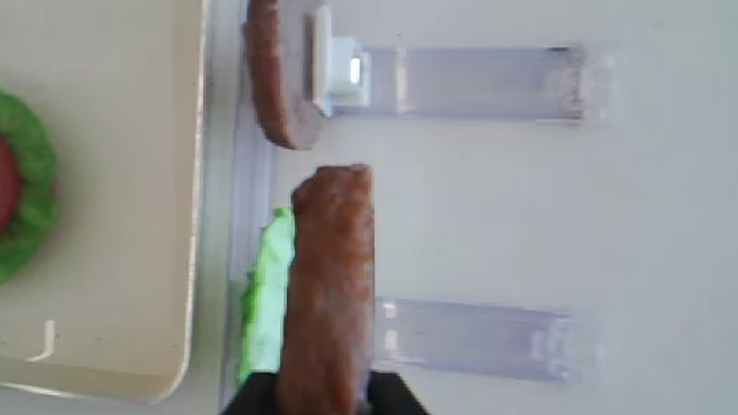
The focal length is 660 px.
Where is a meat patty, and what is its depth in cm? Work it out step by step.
Location: (322, 406)
Edge pixels: (278, 387), (365, 390)
Span in the image = sqrt((365 - 278)**2 + (390 - 387)**2) = 87 px
Physical span ~ 1.3 cm
Distance = focal length * physical span / span in the image = 660 * 1.3 / 87 = 9.9 cm
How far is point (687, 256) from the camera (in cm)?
30.3
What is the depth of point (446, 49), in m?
0.32
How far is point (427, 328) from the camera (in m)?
0.33
